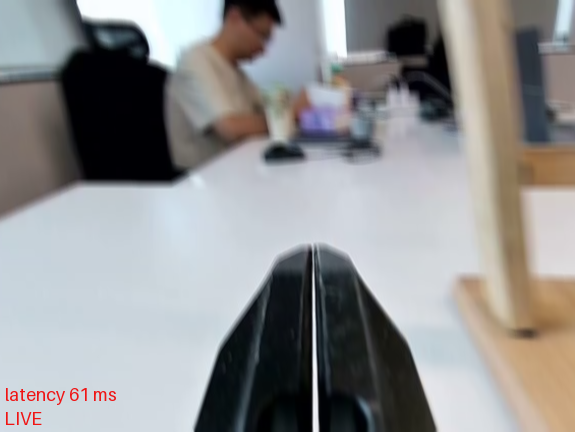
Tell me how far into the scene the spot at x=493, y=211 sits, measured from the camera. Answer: 6.8 inches.
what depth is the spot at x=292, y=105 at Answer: That's 36.7 inches.
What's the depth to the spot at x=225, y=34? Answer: The camera is 42.0 inches from the spot at x=225, y=34.
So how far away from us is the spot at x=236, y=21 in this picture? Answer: Depth: 41.1 inches.
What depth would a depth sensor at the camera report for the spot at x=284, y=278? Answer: I'd estimate 2.9 inches.
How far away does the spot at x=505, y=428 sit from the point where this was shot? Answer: The camera is 6.2 inches from the spot at x=505, y=428.
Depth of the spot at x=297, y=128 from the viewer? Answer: Depth: 37.5 inches.
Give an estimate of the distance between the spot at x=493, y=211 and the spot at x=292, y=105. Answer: I get 32.7 inches.
